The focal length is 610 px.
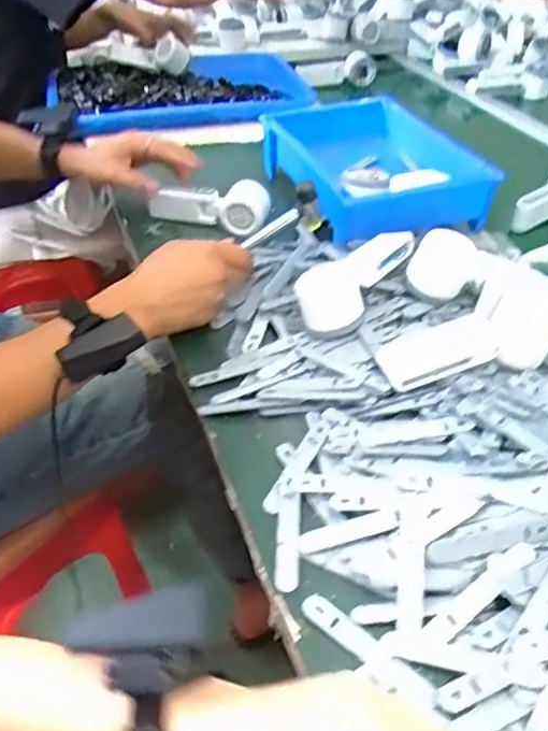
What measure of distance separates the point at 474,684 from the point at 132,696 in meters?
0.203

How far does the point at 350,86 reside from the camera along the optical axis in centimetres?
132.9

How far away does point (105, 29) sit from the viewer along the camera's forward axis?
54.03 inches

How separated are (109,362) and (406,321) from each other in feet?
0.949

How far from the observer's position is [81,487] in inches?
29.82

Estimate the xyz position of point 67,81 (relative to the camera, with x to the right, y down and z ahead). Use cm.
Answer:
(-42.2, -57.9, 123.7)

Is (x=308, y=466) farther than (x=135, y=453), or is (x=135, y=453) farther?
(x=135, y=453)

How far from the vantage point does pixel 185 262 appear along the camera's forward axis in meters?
0.603

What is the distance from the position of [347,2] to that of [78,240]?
3.115ft

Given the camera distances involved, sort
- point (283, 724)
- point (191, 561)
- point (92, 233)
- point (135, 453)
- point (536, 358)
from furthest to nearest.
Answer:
point (92, 233)
point (191, 561)
point (135, 453)
point (536, 358)
point (283, 724)

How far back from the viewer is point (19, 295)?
1409mm

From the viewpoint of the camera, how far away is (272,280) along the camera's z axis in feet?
2.167

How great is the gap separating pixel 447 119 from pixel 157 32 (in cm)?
71.4

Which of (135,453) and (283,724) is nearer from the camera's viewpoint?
(283,724)

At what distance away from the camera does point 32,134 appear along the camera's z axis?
811 millimetres

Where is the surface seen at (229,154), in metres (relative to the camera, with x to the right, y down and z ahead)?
(-0.077, -0.364, 1.047)

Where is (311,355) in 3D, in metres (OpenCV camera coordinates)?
(0.035, -0.010, 0.579)

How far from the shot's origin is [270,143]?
0.900 meters

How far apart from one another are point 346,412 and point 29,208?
3.113 ft

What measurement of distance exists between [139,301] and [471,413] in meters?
0.309

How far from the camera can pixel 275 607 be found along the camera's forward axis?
413mm

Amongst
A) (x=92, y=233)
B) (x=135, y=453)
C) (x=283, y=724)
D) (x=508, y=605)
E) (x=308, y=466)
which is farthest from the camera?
(x=92, y=233)
